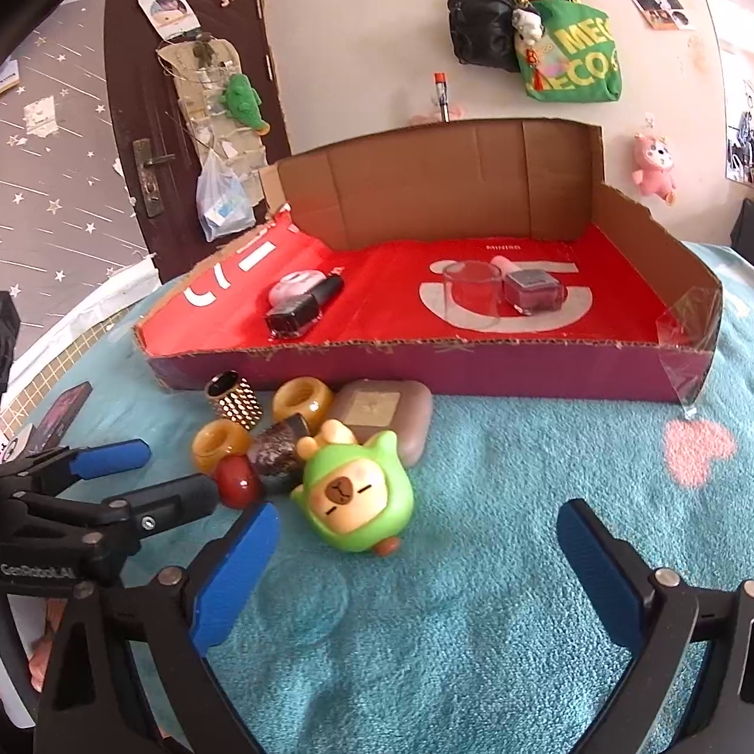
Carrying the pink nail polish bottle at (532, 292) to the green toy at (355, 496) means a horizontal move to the left in the frame.
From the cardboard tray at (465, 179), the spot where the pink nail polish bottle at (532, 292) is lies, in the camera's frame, 0.03 meters to the right, 0.16 meters down and 0.10 meters back.
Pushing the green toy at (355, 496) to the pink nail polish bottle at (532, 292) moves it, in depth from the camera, farther
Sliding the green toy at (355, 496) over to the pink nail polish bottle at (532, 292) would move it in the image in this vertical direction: up.
